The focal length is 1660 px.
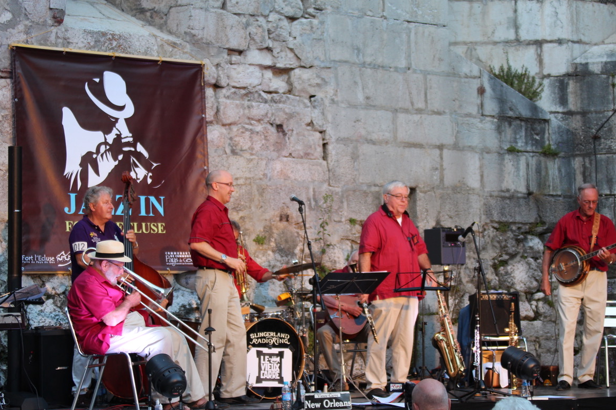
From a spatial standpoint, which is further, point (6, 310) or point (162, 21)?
point (162, 21)

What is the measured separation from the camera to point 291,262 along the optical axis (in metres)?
17.3

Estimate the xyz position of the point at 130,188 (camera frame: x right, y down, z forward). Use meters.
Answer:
(-1.51, -0.14, 14.10)

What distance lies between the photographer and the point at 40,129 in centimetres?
1544

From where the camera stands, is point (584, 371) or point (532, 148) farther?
point (532, 148)

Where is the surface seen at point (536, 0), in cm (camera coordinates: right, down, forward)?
(280, -251, 2033)

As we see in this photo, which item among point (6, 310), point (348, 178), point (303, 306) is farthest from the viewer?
point (348, 178)

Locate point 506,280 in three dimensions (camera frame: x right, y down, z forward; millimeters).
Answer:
(2301, 874, 19229)

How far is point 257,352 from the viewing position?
575 inches

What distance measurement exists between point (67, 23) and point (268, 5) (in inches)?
98.6

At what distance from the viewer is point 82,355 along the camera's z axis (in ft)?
39.1

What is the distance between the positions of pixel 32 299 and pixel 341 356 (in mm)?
2526

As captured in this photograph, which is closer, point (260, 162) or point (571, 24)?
point (260, 162)

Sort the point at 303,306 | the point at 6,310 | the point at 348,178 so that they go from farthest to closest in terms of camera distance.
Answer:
the point at 348,178
the point at 303,306
the point at 6,310

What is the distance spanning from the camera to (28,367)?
1355cm

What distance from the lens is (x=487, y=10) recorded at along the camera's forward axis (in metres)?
20.5

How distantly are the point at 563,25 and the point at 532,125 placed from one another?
4.61 ft

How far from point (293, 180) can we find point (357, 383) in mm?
2297

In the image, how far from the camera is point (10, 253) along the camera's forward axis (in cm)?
1312

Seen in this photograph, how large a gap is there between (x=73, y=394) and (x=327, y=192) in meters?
4.89

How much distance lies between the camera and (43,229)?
15288 mm

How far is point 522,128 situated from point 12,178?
8302mm

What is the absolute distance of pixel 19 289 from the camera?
42.1ft
